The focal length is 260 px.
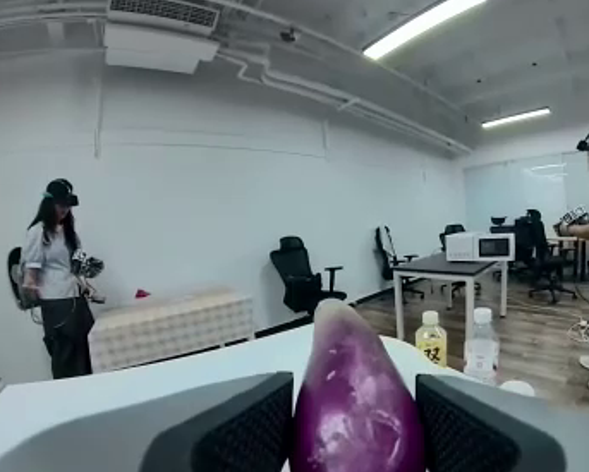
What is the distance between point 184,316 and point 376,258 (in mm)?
3170

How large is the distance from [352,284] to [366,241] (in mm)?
712

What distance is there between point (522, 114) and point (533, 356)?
4063 mm

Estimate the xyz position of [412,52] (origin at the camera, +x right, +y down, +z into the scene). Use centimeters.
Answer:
(162.0, -281.6, 319.6)

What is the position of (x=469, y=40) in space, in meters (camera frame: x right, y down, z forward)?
(2.308, -2.906, 2.693)

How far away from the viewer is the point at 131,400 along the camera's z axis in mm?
205

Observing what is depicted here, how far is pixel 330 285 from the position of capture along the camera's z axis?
117.90 inches

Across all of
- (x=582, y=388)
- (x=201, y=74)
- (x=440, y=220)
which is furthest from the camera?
(x=440, y=220)

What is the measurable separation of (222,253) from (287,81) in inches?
77.41

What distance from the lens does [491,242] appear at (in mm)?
1903

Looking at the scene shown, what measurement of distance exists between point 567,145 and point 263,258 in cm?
594.7

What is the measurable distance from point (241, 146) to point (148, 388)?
301.3 cm

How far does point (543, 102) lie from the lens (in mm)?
3455

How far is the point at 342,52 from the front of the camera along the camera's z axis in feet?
9.867

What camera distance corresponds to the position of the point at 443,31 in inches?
104.08

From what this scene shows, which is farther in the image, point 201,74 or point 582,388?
point 201,74

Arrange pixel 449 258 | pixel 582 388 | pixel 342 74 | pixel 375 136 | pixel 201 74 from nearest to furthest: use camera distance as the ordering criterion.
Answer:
pixel 582 388, pixel 449 258, pixel 201 74, pixel 342 74, pixel 375 136

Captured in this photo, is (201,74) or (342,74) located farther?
(342,74)

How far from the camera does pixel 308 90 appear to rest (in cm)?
291.3

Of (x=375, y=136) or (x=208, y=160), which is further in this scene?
(x=375, y=136)

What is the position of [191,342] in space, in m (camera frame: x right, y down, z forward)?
(-0.664, 0.649, 1.558)

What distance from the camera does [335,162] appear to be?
3.648 m

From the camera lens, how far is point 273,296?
3.089 metres
